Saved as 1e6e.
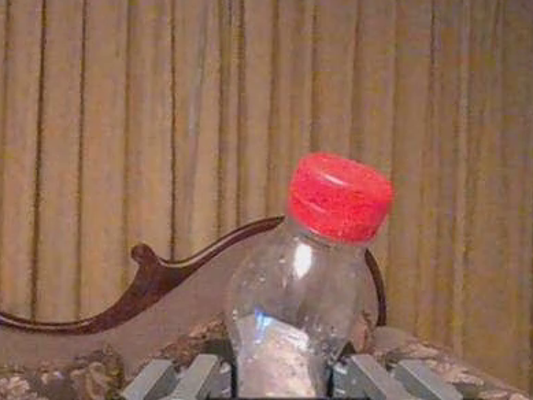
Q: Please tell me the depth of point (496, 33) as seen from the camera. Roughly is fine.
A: 2.5 m.
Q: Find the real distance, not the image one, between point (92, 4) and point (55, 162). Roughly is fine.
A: 0.7 m.
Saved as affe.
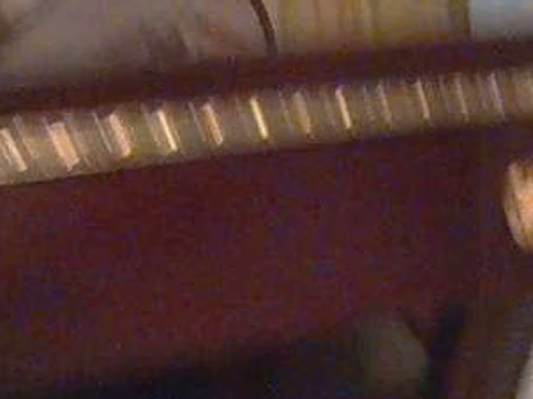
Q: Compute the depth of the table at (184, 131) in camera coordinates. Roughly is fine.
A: 0.3 m.
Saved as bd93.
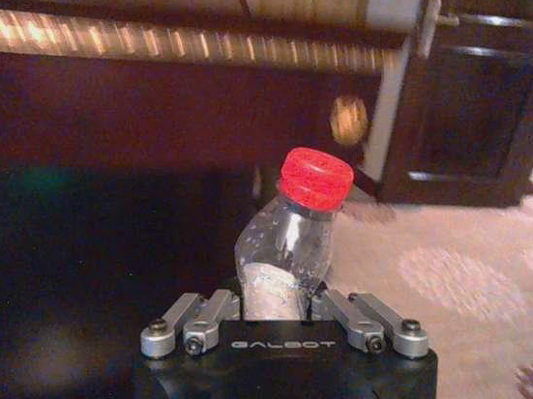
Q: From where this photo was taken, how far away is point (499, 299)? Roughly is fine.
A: 1.4 m.
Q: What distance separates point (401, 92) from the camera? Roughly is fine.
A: 1.9 m.
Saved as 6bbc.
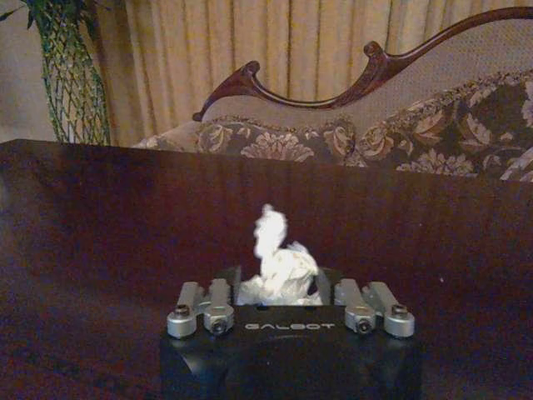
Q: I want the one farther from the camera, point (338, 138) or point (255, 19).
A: Point (255, 19).
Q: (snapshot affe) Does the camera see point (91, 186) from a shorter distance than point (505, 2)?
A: Yes.
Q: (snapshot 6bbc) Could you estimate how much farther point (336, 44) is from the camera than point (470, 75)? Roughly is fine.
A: 0.7 m.
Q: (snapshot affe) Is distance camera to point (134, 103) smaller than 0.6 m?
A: Yes.
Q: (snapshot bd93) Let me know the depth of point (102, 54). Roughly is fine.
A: 0.3 m.
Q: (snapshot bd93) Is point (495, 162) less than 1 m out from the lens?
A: No.
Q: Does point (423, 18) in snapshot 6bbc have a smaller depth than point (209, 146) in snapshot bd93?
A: No.
